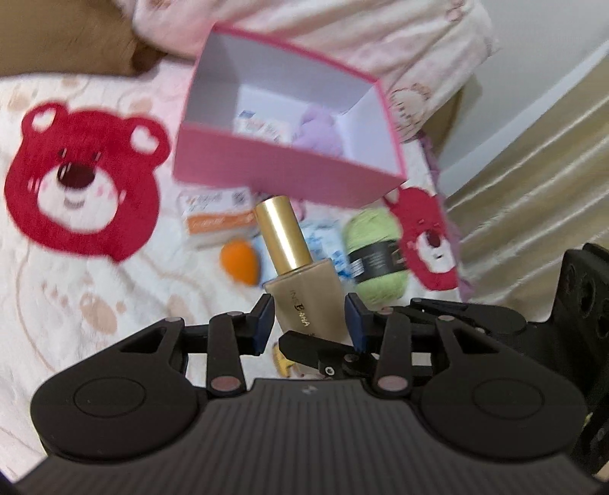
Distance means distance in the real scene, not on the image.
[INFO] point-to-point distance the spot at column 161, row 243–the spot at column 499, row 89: 93.6 cm
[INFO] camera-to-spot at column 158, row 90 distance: 32.8 cm
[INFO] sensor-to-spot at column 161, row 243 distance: 27.6 cm
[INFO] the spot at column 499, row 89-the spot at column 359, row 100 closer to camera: the spot at column 359, row 100
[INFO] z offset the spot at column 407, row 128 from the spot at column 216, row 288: 22.0 cm
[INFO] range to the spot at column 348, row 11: 32.4 cm
